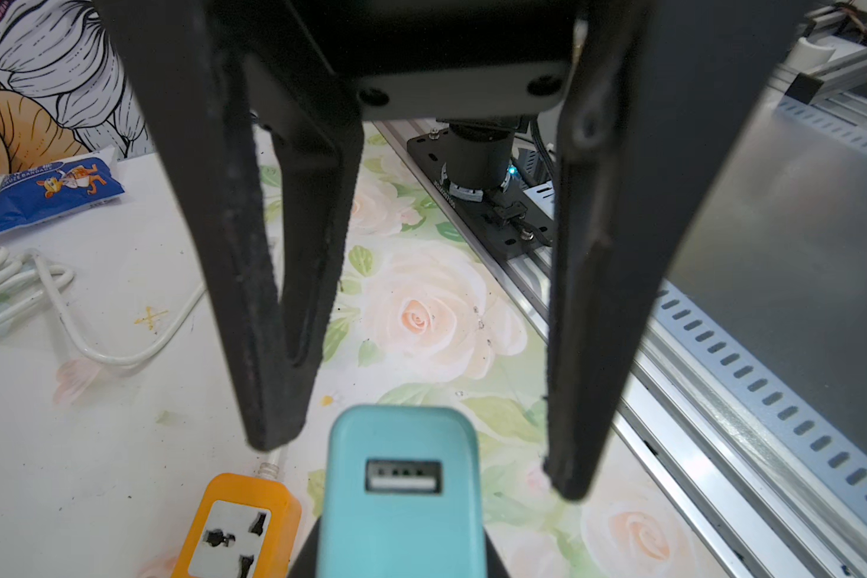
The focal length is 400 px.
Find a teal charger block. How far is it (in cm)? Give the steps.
Location: (401, 545)
Edges: (318, 541), (484, 541)
Size in pixels = 484 − 318 = 166 px
Real size ≈ 2.8 cm
Depth = focal length × real size ÷ size in pixels = 400 × 2.8 ÷ 166 = 6.7 cm
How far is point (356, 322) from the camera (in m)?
0.33
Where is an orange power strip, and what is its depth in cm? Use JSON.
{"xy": [231, 565], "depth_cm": 20.5}
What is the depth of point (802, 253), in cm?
36.1
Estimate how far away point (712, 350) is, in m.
0.30
